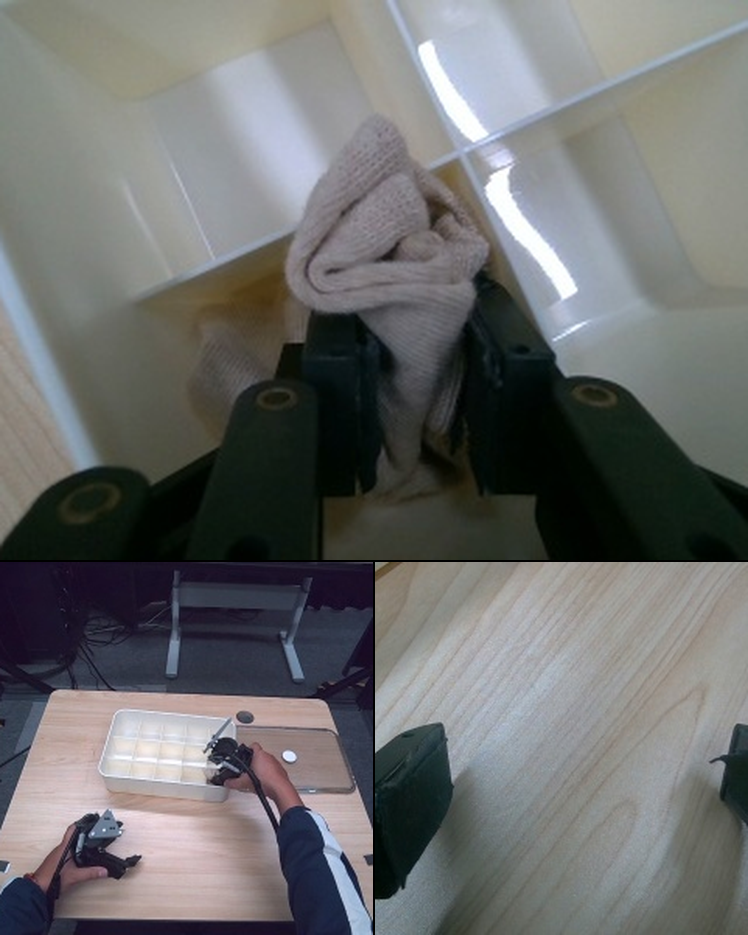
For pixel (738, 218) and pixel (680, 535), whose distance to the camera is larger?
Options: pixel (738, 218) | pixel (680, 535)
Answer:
pixel (738, 218)
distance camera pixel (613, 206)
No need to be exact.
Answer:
6 inches
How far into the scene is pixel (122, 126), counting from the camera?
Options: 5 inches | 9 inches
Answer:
5 inches
